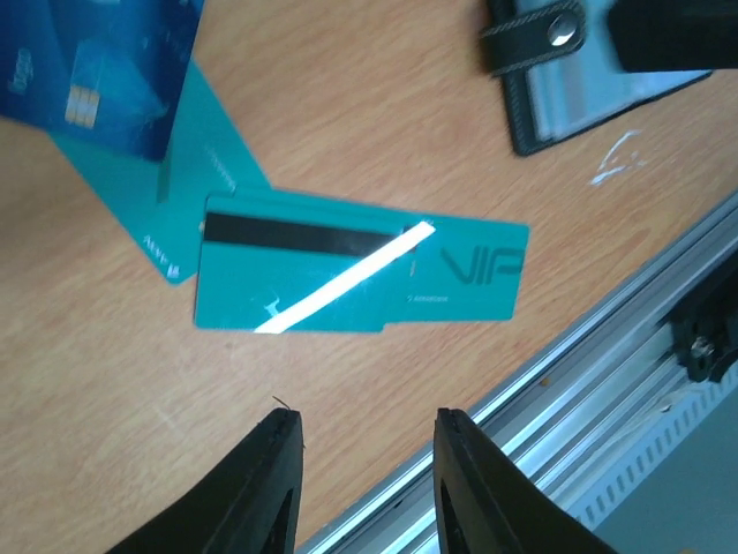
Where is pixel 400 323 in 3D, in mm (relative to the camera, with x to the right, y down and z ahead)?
(17, 25, 222)

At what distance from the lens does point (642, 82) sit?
239 millimetres

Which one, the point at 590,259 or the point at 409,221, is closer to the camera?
the point at 409,221

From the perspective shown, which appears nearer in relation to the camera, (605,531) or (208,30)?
(208,30)

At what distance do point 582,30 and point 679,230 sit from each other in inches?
7.19

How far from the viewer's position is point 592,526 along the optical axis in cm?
32.5

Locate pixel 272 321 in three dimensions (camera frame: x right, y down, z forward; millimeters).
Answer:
(-40, 20, 193)

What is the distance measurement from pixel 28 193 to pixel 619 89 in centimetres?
26.7

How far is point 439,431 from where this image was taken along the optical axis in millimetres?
89

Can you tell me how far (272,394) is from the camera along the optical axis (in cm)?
20.1

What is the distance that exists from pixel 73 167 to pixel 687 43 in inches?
6.92

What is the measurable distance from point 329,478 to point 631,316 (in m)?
0.223

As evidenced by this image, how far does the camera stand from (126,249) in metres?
0.163

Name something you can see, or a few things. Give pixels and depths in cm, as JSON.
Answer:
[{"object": "teal vip card", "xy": [359, 271], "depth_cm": 20.4}]

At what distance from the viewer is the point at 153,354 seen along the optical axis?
0.576 feet

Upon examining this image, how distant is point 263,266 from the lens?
185 millimetres

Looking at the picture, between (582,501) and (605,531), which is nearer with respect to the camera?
(582,501)

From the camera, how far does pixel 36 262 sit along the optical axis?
152mm
